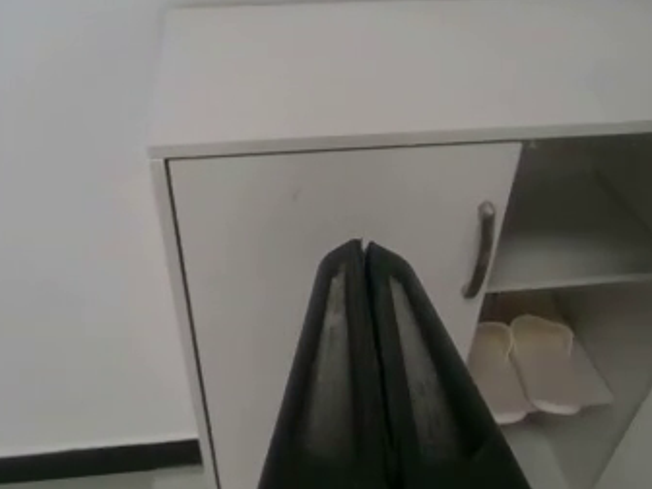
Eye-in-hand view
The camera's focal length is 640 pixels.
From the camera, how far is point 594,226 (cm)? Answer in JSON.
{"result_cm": 72.3}
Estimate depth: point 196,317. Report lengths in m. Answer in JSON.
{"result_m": 0.510}
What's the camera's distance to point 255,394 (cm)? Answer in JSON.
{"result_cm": 58.2}
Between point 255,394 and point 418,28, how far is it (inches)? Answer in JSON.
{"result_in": 14.5}
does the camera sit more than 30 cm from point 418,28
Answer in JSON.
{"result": true}
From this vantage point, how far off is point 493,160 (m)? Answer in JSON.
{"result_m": 0.475}
